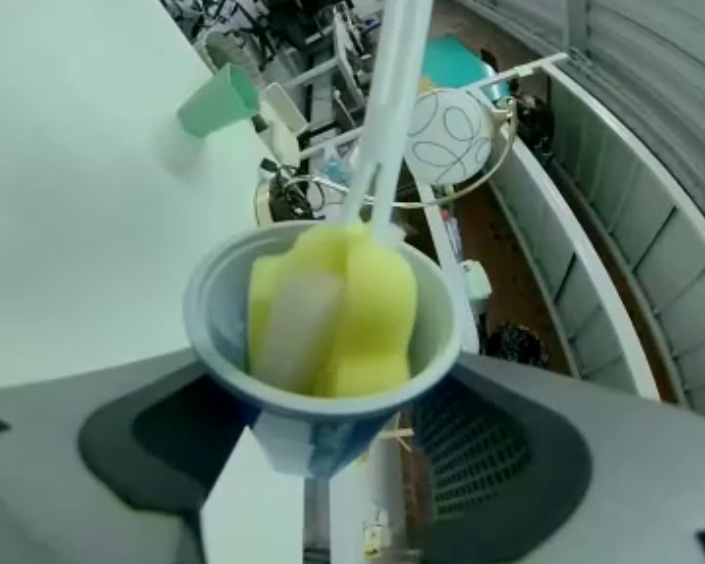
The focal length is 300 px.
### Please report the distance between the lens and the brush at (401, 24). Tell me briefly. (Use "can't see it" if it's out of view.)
1.8 inches, roughly.

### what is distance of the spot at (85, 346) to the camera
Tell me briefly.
Roughly 7.1 inches.

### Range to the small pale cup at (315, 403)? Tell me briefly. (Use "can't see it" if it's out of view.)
Estimated at 2.4 inches.

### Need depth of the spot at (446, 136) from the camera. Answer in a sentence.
That's 12.6 inches.

